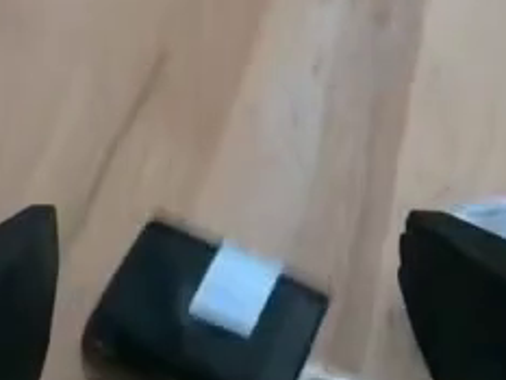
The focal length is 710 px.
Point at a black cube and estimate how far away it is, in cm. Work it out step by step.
Position in the image: (207, 331)
Endpoints: (115, 273), (301, 371)
Size in pixels = √((301 − 115)² + (371 − 273)²) = 210 px
True size ≈ 3.8 cm
Distance = focal length × true size / size in pixels = 710 × 3.8 / 210 = 12.8 cm
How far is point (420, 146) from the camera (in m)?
0.175
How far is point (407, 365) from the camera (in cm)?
14.3
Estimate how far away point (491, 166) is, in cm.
17.1
